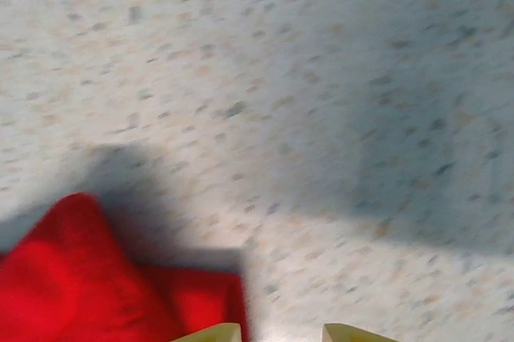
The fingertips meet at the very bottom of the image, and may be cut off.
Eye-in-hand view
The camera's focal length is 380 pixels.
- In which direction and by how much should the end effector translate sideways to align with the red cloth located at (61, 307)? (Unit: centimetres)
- left by 7.6 cm
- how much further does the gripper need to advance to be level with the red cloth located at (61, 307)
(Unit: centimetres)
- 3.1 cm
